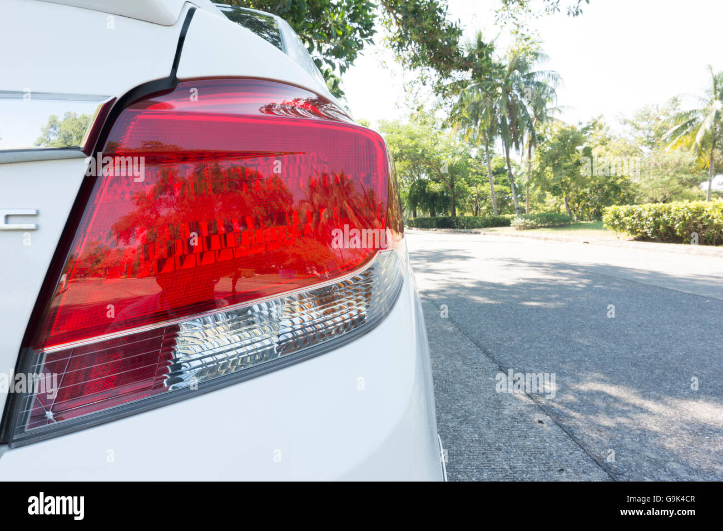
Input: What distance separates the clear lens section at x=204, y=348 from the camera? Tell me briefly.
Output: Maybe 18.1 inches.
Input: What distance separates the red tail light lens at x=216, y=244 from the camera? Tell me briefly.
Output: Maybe 18.2 inches.
